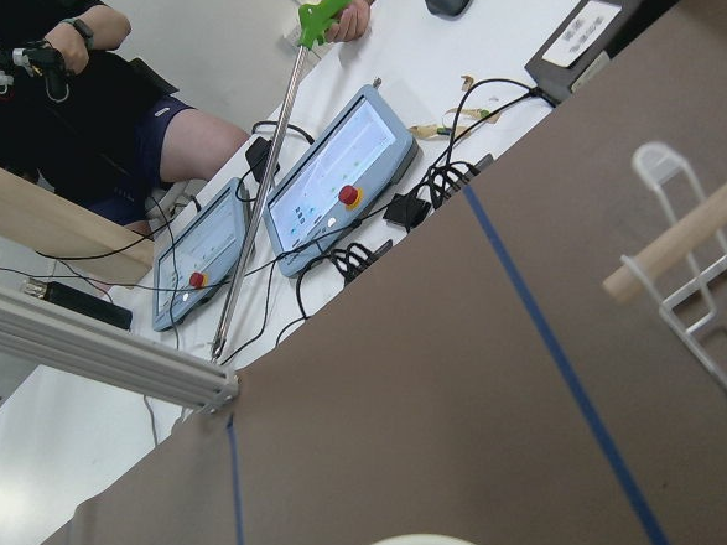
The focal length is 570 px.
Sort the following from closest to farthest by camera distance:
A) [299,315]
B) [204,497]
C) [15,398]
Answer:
[204,497] < [299,315] < [15,398]

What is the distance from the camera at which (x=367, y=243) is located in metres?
0.841

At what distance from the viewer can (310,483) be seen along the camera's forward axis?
0.587 metres

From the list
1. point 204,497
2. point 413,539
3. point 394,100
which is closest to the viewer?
point 413,539

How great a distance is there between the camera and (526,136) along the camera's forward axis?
577 mm

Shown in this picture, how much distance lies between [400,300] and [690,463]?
1.018 ft

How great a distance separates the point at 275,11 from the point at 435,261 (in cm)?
196.9

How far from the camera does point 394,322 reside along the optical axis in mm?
598

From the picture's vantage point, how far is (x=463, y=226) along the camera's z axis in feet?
1.929

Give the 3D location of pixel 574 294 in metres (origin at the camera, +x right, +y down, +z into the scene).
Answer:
(0.174, 0.018, 0.471)

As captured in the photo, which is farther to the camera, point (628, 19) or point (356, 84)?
point (356, 84)

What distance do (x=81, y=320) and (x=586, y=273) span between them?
50.8 centimetres

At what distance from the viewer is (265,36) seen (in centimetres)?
228.3

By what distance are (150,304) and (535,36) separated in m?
0.968

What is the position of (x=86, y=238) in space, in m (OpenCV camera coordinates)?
(-0.607, -0.075, 1.264)

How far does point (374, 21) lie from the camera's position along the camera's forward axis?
109.9 centimetres

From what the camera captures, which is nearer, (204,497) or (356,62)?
(204,497)

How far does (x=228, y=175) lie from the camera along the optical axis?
126.3cm

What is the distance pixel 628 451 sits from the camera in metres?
0.393

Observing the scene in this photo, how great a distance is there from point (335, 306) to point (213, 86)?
1.954 meters

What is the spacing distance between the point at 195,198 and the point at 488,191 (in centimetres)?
89.3

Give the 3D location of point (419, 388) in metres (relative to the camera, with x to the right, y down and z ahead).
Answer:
(0.053, 0.110, 0.541)

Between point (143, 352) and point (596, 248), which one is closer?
point (596, 248)
